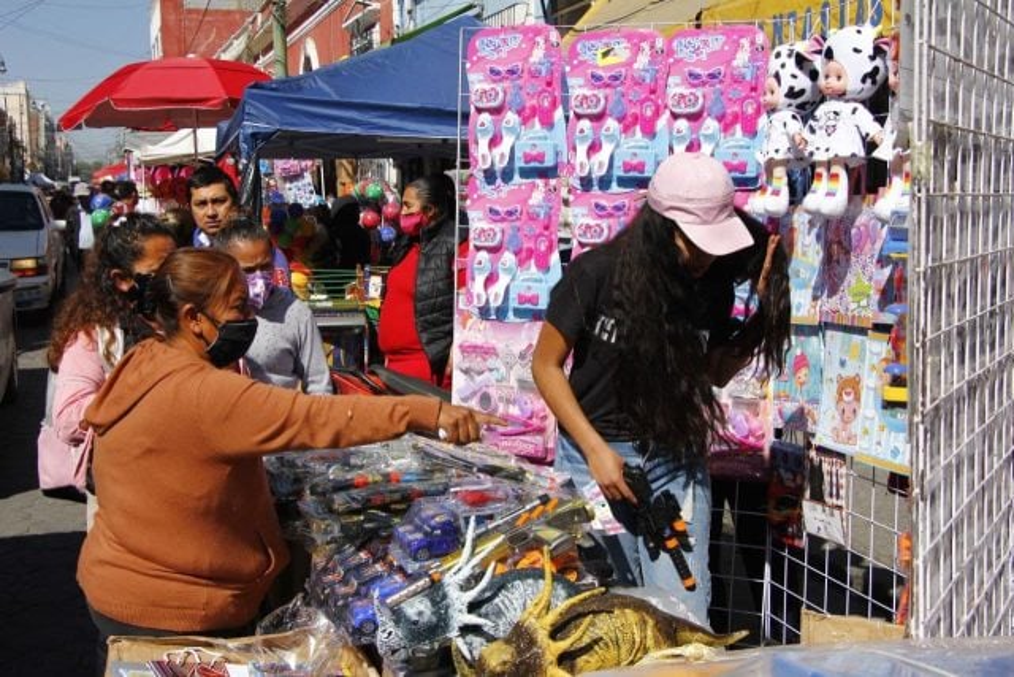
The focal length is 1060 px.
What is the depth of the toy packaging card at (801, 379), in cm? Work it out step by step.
Opposite edges: (802, 325), (794, 429)
True span ≈ 37.8 cm
Apparent span = sqrt((802 - 794)^2 + (429 - 325)^2) = 104 px
Distance from the camera = focal length * true span / apparent span = 1060 * 37.8 / 104 = 385.3 cm
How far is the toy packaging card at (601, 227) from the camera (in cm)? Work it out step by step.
Opposite edges: (569, 202), (643, 202)
True span ≈ 29.9 cm
Apparent span = 643 - 569 = 74 px
Distance from the camera = focal length * true span / apparent span = 1060 * 29.9 / 74 = 428.3 cm
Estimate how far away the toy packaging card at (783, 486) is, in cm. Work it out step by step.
Opposite edges: (787, 441), (784, 543)
True span ≈ 38.4 cm
Apparent span = sqrt((787 - 784)^2 + (543 - 441)^2) = 102 px
Distance from the camera = focal length * true span / apparent span = 1060 * 38.4 / 102 = 399.1 cm
